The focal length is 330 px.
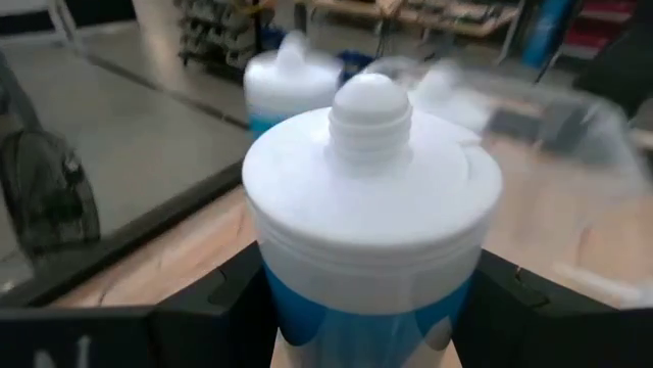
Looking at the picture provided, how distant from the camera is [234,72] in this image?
2878 millimetres

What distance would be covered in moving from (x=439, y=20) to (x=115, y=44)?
3.530 m

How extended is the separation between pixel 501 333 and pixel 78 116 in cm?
290.1

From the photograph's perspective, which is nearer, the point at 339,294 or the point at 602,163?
the point at 339,294

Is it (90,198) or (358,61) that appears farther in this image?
(358,61)

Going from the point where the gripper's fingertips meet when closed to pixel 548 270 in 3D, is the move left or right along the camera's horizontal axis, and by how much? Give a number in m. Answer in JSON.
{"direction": "right", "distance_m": 0.223}

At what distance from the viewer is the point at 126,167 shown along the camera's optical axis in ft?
6.067

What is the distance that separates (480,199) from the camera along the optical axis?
0.061 metres

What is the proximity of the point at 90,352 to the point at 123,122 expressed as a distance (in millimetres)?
2667

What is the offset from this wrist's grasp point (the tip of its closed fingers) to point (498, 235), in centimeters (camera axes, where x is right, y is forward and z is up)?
(18.9, 27.6, -3.8)

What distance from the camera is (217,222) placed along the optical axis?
385mm

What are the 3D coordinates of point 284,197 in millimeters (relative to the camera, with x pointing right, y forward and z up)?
(-9, 63, -2)

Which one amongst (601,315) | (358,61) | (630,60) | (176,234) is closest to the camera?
(601,315)

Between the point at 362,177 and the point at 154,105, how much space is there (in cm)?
281.6

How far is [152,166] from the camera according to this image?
187.2cm

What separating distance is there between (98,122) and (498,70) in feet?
11.657

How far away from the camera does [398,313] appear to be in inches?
2.51

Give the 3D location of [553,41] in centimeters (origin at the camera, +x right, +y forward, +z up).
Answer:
(218.3, 317.6, 141.3)

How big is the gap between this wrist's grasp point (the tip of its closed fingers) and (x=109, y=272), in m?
0.316

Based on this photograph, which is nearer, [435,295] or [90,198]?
[435,295]

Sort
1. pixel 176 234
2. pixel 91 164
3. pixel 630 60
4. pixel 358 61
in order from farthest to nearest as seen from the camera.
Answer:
pixel 358 61, pixel 91 164, pixel 630 60, pixel 176 234

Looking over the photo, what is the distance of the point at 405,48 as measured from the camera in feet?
11.658

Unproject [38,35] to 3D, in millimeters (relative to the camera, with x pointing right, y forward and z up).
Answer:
(-2906, 3269, 1513)

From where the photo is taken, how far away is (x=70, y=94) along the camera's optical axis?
2546mm

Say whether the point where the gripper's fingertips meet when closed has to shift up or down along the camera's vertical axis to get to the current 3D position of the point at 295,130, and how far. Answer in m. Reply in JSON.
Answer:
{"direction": "up", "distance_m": 0.032}

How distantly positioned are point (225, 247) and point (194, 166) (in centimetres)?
168.9

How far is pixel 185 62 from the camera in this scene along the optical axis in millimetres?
3243
